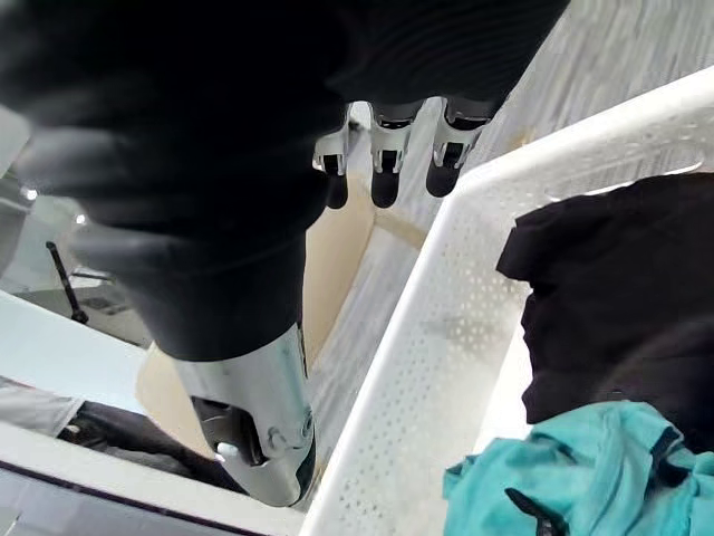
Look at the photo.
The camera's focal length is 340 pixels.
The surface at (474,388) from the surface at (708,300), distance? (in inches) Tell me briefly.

It comes to 8 inches.

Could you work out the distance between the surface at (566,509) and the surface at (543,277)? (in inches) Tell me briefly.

8 inches or so.

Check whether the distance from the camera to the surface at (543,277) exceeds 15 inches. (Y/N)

N

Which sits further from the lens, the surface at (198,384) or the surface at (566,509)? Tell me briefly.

Looks like the surface at (566,509).

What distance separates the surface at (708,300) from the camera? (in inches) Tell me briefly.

About 8 inches.

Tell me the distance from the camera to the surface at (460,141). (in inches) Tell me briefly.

5 inches, roughly.

